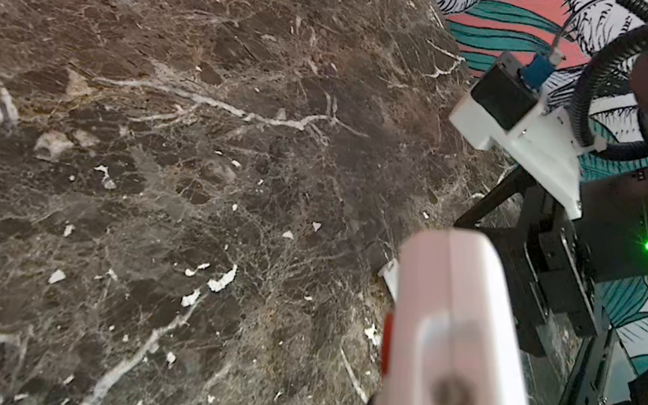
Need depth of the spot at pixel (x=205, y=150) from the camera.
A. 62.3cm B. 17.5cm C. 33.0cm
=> C
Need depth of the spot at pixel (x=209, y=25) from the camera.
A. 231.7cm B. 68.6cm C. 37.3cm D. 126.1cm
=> C
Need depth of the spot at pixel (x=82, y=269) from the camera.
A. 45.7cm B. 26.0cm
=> B
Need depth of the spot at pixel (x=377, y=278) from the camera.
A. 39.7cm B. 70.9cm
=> A
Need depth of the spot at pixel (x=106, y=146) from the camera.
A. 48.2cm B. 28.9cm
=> B
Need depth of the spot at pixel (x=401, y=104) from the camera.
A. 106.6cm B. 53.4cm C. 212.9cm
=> B
